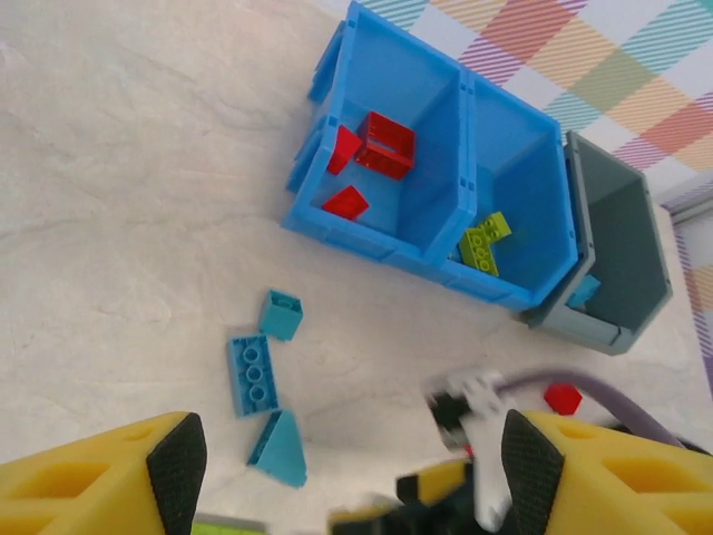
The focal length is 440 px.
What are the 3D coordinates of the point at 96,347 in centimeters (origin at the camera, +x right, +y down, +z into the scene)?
(-19.4, 6.0, 33.3)

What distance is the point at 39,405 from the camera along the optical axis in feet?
0.999

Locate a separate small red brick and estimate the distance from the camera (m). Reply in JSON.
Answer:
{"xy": [563, 398], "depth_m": 0.511}

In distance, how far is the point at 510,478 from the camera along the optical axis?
9.0cm

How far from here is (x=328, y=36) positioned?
583mm

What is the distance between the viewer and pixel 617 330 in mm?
545

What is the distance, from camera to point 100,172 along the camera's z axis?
1.250 feet

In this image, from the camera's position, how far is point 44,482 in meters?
0.066

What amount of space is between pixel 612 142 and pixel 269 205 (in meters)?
0.642

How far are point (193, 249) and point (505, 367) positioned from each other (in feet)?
1.221

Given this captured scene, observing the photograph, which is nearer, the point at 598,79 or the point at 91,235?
the point at 91,235

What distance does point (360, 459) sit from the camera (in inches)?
15.59

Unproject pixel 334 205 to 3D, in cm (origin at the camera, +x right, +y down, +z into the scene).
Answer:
(-1.6, -6.5, 45.2)

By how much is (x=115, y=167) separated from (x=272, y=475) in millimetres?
295

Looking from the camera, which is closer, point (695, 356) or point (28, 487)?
point (28, 487)

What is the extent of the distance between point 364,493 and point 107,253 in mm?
303

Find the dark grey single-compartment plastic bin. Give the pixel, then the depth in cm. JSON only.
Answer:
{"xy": [631, 256], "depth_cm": 58.1}

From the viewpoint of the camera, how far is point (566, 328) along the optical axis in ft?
1.695

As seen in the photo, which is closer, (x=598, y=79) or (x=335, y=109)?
(x=335, y=109)
